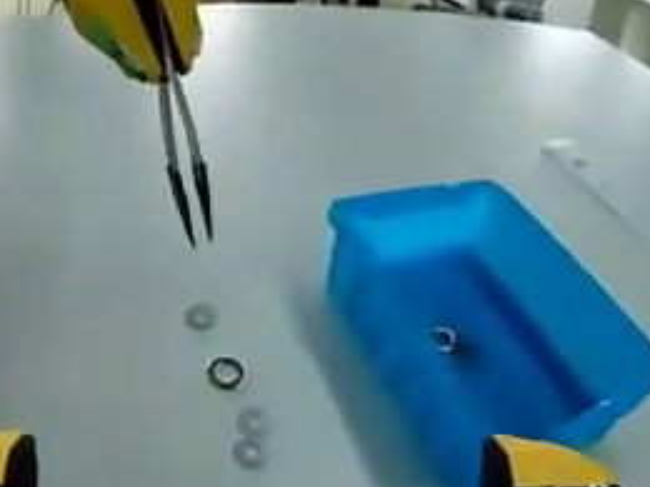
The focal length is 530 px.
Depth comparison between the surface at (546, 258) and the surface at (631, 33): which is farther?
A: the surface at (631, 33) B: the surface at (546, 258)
A
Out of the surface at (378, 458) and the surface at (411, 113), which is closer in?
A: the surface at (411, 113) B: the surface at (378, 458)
B
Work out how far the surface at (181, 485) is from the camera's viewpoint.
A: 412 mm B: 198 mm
B
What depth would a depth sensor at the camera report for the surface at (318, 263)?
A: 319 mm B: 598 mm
A
